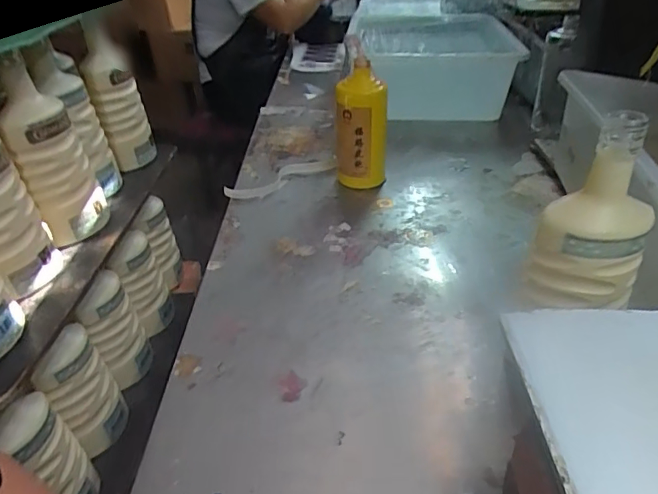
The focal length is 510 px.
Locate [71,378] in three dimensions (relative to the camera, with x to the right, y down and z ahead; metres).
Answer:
(-0.319, 0.164, 0.647)

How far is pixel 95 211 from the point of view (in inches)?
26.31

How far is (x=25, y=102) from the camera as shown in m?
0.567

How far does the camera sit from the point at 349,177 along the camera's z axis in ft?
2.667

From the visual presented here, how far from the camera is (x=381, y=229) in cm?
73.4

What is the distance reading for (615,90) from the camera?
0.684m

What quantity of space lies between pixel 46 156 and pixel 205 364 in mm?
300

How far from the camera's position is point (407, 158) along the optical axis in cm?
92.0

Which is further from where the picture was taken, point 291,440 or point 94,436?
point 94,436

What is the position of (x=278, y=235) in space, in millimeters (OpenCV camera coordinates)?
(-70, -15, 718)

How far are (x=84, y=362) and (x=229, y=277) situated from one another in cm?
21.4

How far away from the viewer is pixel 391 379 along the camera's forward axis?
1.657 feet

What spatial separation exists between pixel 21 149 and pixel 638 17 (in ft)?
3.611

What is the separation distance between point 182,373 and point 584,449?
14.55 inches

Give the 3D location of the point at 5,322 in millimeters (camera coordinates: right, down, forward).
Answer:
(-314, 73, 507)

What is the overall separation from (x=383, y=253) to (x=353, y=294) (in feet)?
0.320

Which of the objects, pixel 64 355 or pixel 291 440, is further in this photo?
pixel 64 355

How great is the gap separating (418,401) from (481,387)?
69mm

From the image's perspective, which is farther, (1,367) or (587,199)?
(1,367)

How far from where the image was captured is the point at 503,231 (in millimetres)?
728

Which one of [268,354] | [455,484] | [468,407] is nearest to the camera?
[455,484]

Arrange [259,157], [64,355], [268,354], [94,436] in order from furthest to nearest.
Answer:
[259,157], [94,436], [64,355], [268,354]

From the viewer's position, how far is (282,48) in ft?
3.774
